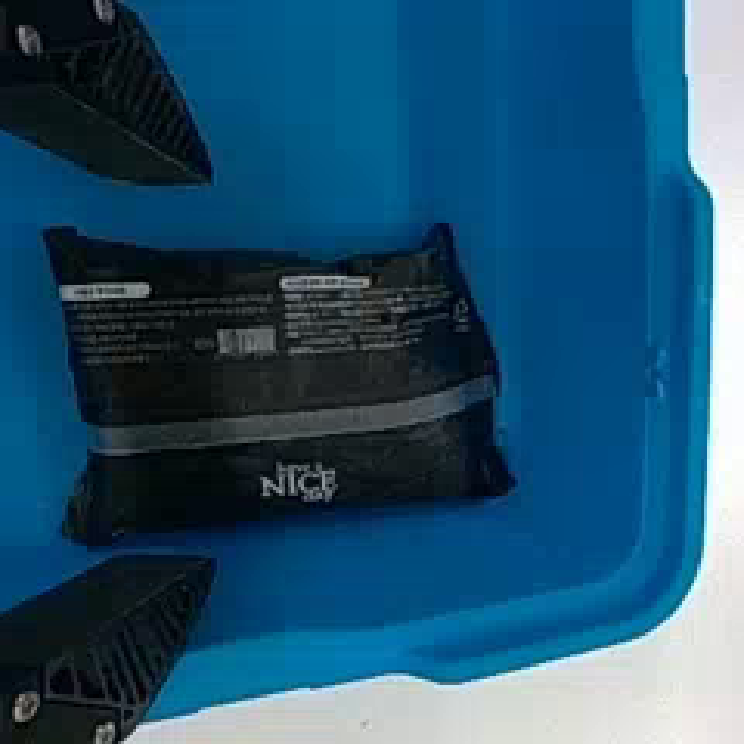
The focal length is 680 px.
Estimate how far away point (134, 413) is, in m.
0.177
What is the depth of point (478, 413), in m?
0.221
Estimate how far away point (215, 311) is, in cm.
17.5
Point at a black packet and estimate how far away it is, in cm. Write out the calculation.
Position in the image: (289, 376)
Endpoints: (77, 387), (498, 364)
Apparent size = √((498 − 77)² + (387 − 364)²) = 422 px
Actual size ≈ 12.4 cm
Distance from the camera = focal length × actual size / apparent size = 680 × 12.4 / 422 = 20.0 cm
